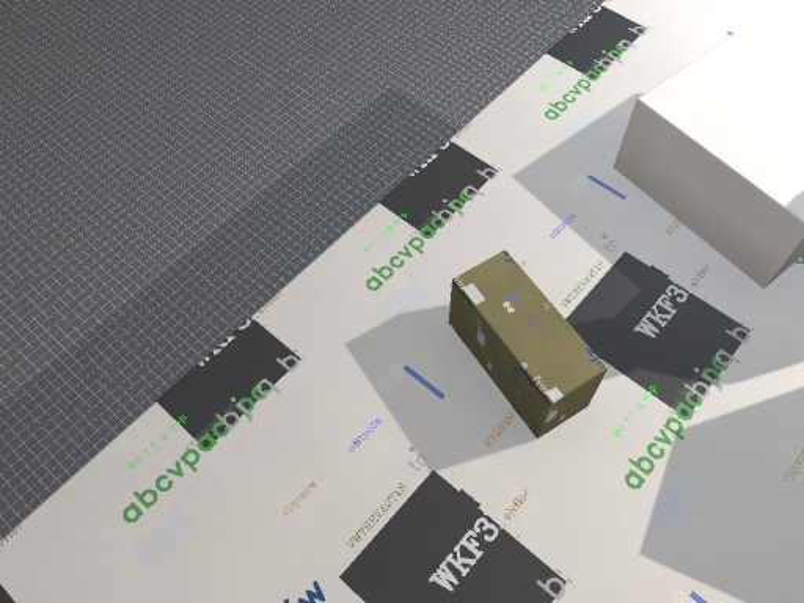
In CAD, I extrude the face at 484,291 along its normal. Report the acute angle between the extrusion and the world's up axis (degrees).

0 degrees

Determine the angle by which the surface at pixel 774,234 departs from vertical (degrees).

0 degrees

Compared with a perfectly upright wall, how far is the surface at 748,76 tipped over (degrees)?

90 degrees

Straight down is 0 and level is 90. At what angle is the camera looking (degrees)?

31 degrees

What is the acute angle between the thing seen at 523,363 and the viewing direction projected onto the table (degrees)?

31 degrees

